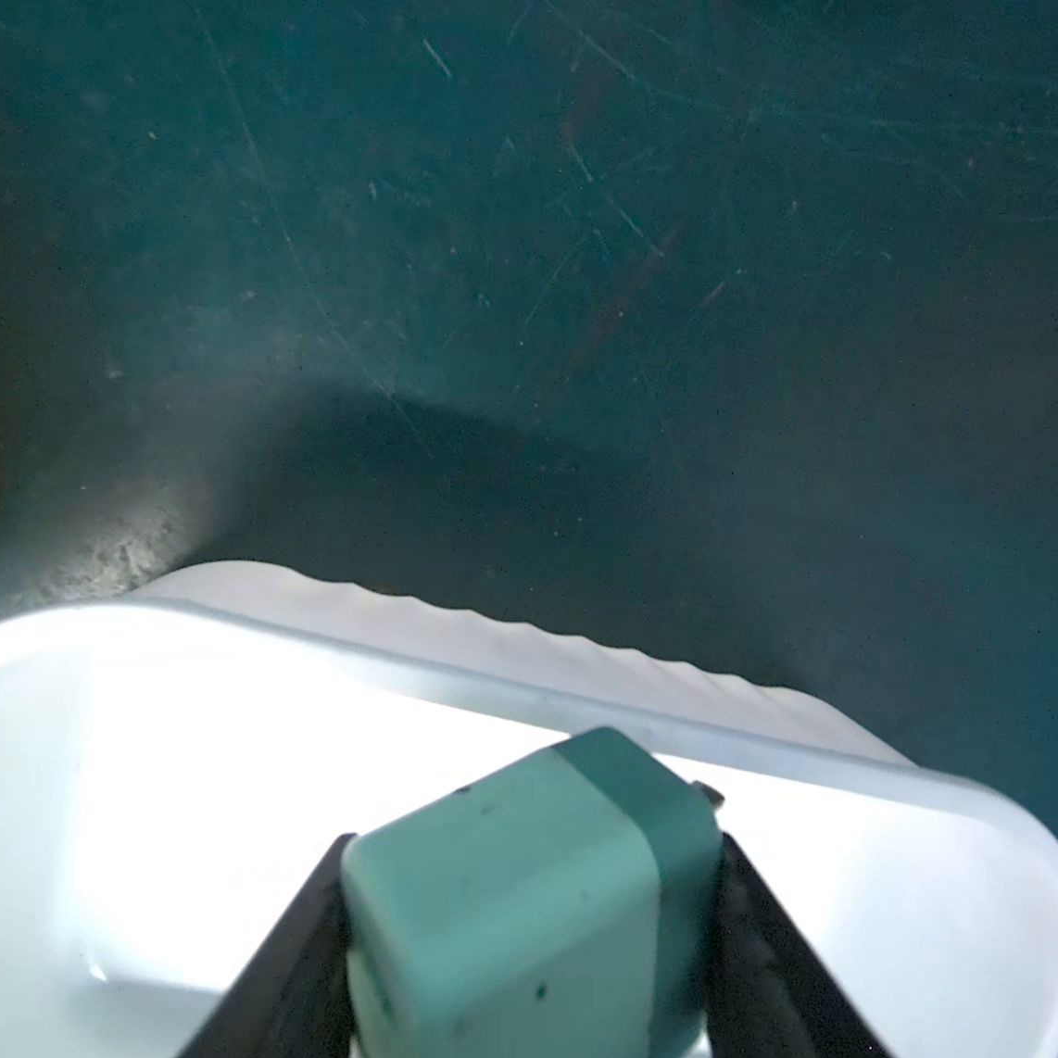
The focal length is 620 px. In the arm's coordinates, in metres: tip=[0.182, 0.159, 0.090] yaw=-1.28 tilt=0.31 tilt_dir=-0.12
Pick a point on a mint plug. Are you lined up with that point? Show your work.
Mint plug: pixel (515, 924)
Spot straight below the gripper: (512, 884)
Error right in the image ~ -0.003 m
Error up in the image ~ 0.014 m (as if seen from straight overhead; perspective puts the point's pixel below the landing spot)
Image right, in the arm's axes = (cos(yaw), sin(yaw)) = (cos(-1.28), sin(-1.28)) = (0.287, -0.958)
Image up, in the arm's axes = (-sin(yaw), cos(yaw)) = (0.958, 0.287)
Move = error right * image right + error up * image up = -0.003 * (0.287, -0.958) + 0.014 * (0.958, 0.287) = (0.013, 0.007) m
Goal = tip + move = (0.182, 0.159) + (0.013, 0.007) = (0.195, 0.166) m
Distance to move = sqrt(0.013**2 + 0.007**2) = 0.015 m
Lined up (within 0.02 m)? 0.015 < 0.02, so yes
